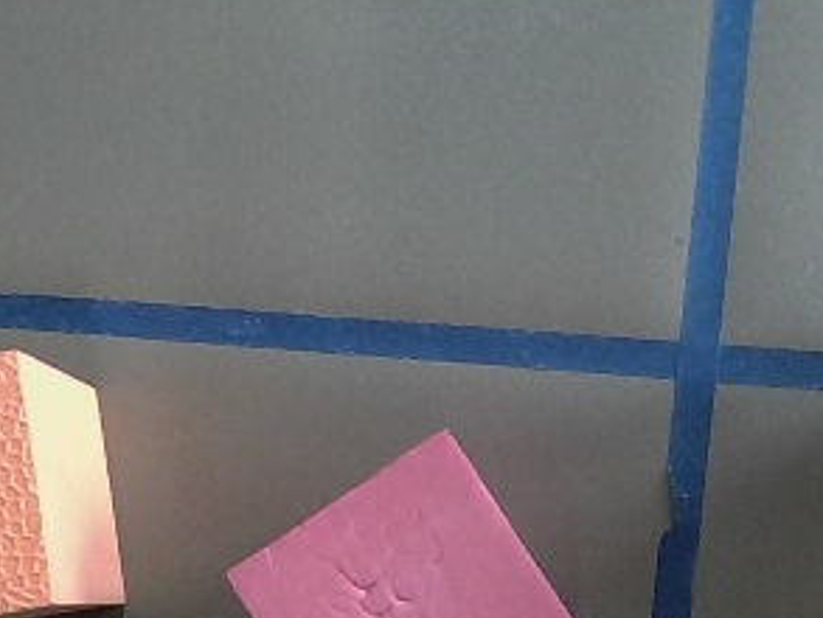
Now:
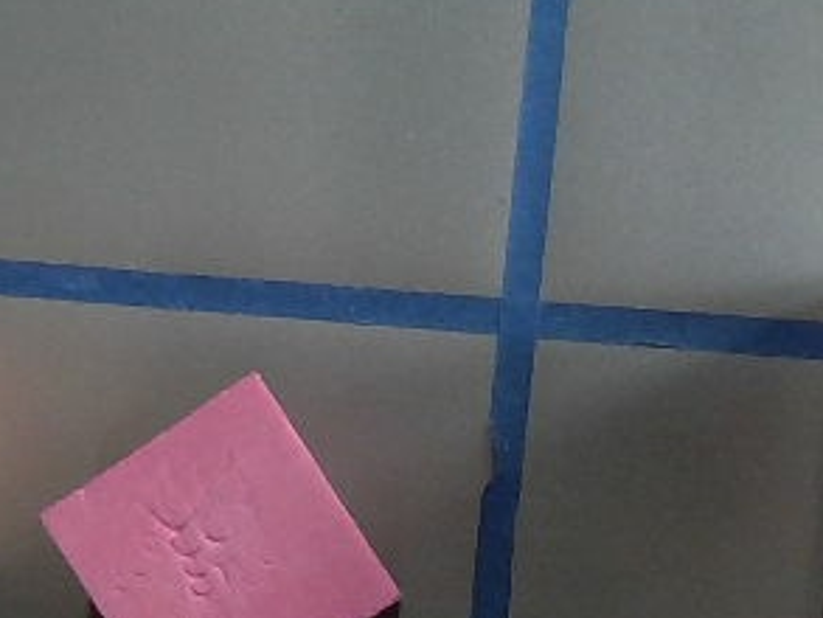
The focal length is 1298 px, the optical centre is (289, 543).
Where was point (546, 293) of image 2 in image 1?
[726, 336]
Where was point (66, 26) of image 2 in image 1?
[230, 67]
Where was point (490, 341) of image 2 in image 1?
[667, 385]
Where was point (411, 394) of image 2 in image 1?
[585, 440]
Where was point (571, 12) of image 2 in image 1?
[753, 47]
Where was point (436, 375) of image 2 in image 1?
[611, 420]
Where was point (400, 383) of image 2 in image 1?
[574, 429]
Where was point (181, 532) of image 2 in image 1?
[369, 591]
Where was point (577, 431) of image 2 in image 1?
[758, 478]
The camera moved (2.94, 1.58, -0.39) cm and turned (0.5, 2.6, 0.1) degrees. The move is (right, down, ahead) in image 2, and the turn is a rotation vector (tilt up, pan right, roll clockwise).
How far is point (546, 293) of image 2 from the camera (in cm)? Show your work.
Match in image 1: (726, 336)
Lens distortion: small
Corrected for the turn = (726, 336) rotated by (-0.5, -2.6, -0.1) degrees = (660, 350)
Disparity in x = 660 - 546 = 114 px
Pixels from centre = 660 - 289 = 371 px
Depth = (focal length × move right - pixels from centre × move ahead) / disparity = (1298 × 2.94 - 371 × (-0.39)) / 114 = (3816.12 - (-144.69)) / 114 = 3960.81 / 114 = 34.7 cm
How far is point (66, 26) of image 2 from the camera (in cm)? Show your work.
Match in image 1: (230, 67)
Lens distortion: small
Corrected for the turn = (230, 67) rotated by (-0.5, -2.6, -0.1) degrees = (170, 79)
Disparity in x = 170 - 66 = 104 px
Pixels from centre = 170 - 289 = -119 px
Depth = (focal length × move right - pixels from centre × move ahead) / disparity = (1298 × 2.94 - (-119) × (-0.39)) / 104 = (3816.12 - 46.41) / 104 = 3769.71 / 104 = 36.2 cm
